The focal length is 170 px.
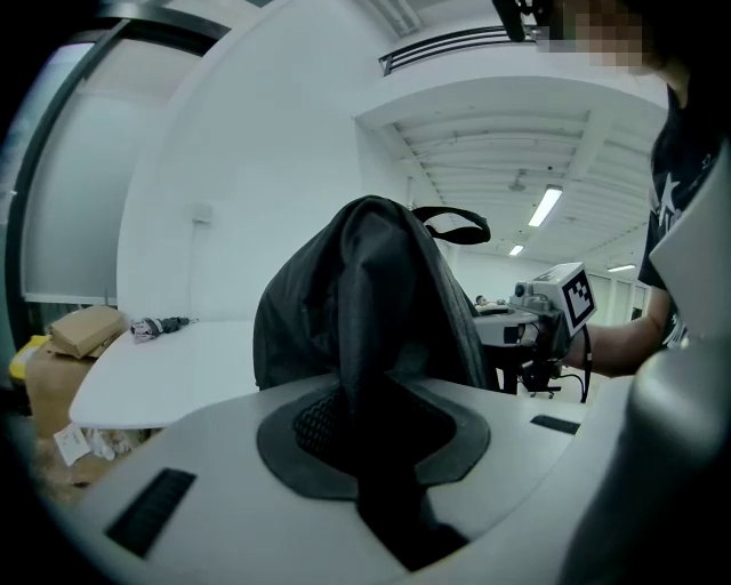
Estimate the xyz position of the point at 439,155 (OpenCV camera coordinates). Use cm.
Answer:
(92.2, -173.7, 177.6)

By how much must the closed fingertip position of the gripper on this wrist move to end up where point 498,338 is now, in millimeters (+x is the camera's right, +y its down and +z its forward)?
(155, 6, 70)

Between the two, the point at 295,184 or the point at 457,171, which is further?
the point at 457,171

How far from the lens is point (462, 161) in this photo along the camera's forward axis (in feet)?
5.752

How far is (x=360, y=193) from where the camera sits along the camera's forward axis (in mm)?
1429

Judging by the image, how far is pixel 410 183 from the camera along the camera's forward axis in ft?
6.986

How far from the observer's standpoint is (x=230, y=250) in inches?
28.87

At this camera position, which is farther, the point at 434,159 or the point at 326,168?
the point at 434,159

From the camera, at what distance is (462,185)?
90.14 inches

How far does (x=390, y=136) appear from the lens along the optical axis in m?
1.442

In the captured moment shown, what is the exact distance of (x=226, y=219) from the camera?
68.7cm

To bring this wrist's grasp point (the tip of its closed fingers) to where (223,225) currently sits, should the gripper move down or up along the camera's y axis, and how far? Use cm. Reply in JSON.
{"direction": "up", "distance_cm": 38.0}

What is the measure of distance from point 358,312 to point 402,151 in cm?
231.9

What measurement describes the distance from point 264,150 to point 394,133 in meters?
1.482

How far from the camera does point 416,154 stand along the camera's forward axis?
6.102 ft

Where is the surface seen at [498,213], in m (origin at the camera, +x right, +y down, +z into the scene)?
(2.594, -1.549, 2.745)

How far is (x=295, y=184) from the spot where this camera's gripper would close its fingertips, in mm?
1198

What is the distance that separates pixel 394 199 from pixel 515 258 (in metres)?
4.792

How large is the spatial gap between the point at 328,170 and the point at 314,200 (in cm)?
27.9

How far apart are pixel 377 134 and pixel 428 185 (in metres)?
1.405

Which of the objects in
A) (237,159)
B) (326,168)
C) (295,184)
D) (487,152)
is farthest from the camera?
(487,152)

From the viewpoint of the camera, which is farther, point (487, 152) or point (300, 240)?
point (487, 152)

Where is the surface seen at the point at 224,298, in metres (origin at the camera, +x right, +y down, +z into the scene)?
(-0.740, 0.039, 0.744)

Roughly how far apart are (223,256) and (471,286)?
5668mm

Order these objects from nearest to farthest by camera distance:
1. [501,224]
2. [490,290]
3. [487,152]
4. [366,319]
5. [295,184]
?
[366,319] < [295,184] < [487,152] < [501,224] < [490,290]

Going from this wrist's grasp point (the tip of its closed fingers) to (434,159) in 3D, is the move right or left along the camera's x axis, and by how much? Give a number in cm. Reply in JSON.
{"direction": "right", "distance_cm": 88.3}

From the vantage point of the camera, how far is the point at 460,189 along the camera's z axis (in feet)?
7.902
